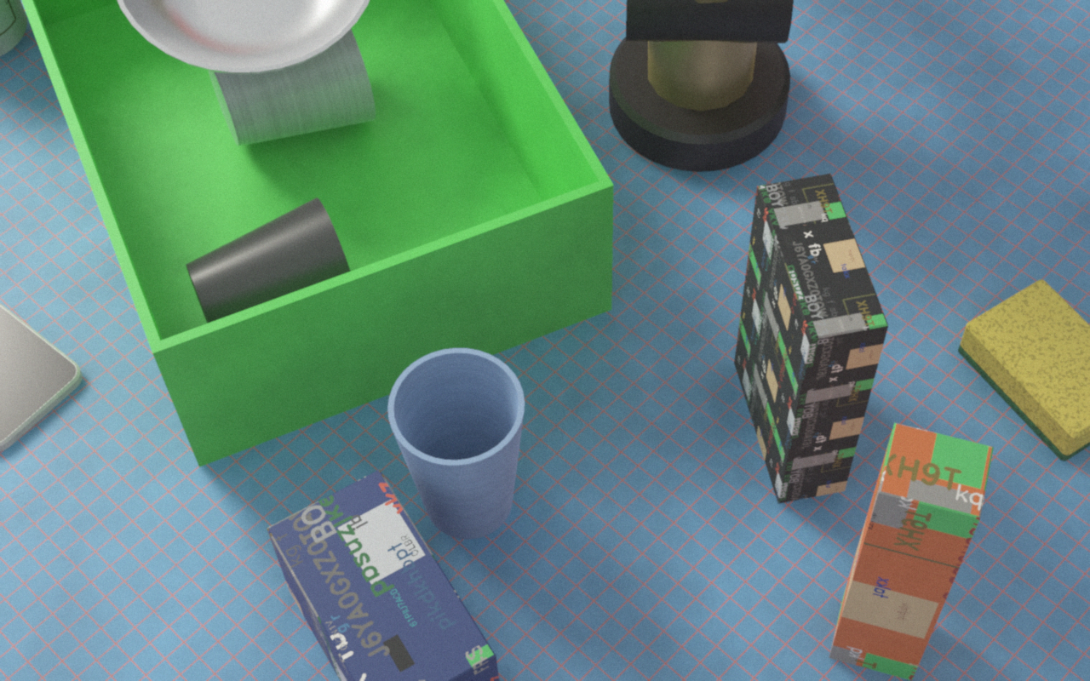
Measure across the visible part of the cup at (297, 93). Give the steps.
True span ~ 9.1 cm
Edge pixels: (224, 115), (366, 73)
Span in the image = sqrt((366 - 224)**2 + (115 - 73)**2) = 148 px
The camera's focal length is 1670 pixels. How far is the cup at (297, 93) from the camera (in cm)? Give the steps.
Distance = focal length * true span / span in the image = 1670 * 9.1 / 148 = 102.7 cm
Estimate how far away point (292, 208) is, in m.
1.05
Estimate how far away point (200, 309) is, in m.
1.01
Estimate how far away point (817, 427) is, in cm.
86.3
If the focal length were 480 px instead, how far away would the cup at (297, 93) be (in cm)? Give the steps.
Distance = focal length * true span / span in the image = 480 * 9.1 / 148 = 29.5 cm
